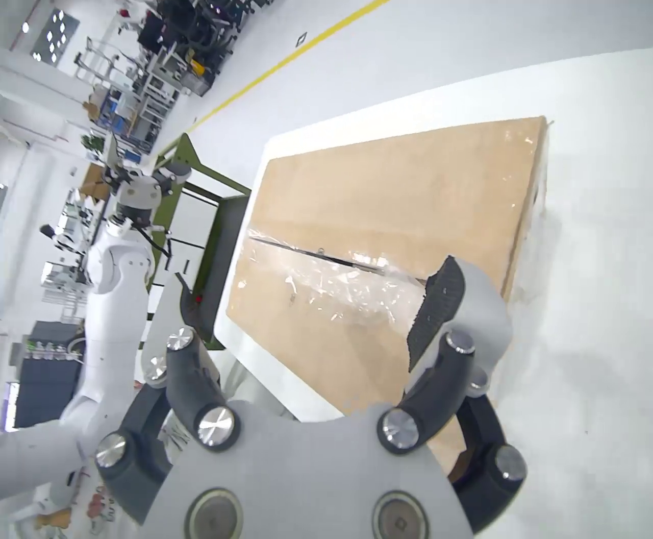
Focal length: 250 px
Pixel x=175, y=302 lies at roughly 9.8 cm from the camera.
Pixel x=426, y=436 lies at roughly 5.8 cm from the camera.
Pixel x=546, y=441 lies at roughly 21.1 cm from the camera.
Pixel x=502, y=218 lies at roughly 14.4 cm from the camera.
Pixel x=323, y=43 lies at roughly 182.1 cm from the camera.
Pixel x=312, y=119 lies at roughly 167.8 cm from the camera.
